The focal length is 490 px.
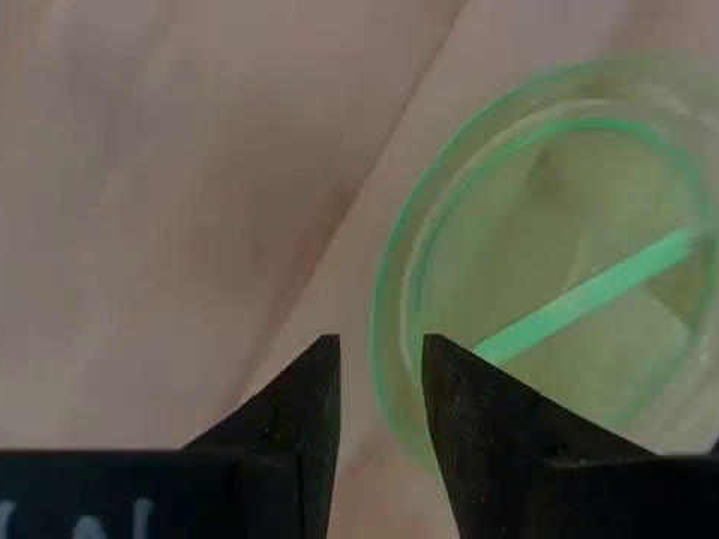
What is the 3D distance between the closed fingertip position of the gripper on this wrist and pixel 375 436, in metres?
0.083

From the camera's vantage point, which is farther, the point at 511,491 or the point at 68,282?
the point at 68,282

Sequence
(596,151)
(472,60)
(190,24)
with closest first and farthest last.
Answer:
(190,24), (472,60), (596,151)

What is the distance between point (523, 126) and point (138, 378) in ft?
0.493

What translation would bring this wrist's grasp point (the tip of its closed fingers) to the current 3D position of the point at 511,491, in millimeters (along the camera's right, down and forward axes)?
(13, 9, -46)

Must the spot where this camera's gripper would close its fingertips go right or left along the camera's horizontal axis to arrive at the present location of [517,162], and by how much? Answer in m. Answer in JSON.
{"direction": "right", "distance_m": 0.047}

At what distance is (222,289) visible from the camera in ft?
0.497

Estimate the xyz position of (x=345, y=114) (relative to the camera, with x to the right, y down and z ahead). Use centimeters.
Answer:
(-0.4, -4.7, 14.7)

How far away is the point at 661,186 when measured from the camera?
0.605 ft

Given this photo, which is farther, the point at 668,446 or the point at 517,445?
the point at 668,446

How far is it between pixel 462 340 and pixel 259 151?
0.321 feet

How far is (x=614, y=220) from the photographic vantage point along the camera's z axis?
183mm

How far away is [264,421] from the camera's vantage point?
6.5 centimetres

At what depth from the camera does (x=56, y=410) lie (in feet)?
0.483

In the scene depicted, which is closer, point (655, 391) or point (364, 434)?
point (364, 434)

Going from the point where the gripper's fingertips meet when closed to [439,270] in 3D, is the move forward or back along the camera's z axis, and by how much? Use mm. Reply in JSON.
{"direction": "forward", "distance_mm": 60}

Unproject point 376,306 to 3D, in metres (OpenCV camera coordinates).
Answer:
(0.006, 0.013, 0.166)

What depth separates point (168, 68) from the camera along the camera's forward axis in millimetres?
132

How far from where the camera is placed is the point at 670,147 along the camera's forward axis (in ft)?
0.594

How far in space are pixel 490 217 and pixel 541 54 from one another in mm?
55

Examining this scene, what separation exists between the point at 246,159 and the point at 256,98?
1.8 cm

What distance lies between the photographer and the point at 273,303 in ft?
0.515

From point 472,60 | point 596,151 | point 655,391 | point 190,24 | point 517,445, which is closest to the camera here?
point 517,445

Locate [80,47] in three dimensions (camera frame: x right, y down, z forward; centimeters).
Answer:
(-7.4, -5.9, 12.5)

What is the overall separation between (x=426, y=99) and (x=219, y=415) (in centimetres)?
12.4

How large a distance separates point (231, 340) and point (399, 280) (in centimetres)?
5.9

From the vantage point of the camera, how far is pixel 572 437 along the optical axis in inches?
2.43
